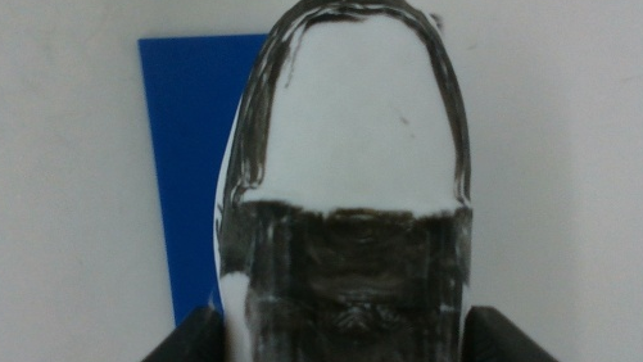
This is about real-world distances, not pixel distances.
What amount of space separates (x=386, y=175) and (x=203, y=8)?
11.1cm

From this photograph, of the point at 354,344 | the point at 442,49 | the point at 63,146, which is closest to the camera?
the point at 354,344

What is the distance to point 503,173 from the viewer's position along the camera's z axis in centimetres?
20.6

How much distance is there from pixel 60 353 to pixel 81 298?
0.058 ft

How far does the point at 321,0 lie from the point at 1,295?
135mm

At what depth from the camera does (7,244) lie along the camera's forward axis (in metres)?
0.169

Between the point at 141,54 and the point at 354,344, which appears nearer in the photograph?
the point at 354,344

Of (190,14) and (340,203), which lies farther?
(190,14)

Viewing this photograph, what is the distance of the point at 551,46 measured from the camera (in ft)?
0.684

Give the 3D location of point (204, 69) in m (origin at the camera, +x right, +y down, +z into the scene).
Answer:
(-0.036, -0.035, 0.181)

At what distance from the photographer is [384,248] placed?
9.1 centimetres

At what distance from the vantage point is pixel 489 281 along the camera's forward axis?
20.6cm

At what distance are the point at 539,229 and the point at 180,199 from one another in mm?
126

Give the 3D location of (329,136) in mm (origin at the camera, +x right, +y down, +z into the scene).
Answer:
(1, -7, 96)

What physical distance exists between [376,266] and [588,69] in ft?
0.519

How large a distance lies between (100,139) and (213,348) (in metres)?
0.096

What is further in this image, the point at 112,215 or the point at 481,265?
the point at 481,265

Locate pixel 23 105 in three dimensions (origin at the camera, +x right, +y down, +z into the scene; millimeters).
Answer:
(-87, -22, 169)

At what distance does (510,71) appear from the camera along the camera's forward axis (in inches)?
8.08

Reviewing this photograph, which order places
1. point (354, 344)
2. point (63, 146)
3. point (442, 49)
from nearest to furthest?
point (354, 344) < point (63, 146) < point (442, 49)

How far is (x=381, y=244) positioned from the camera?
0.300ft

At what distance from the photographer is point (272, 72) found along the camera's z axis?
102 millimetres

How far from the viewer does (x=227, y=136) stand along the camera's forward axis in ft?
0.601
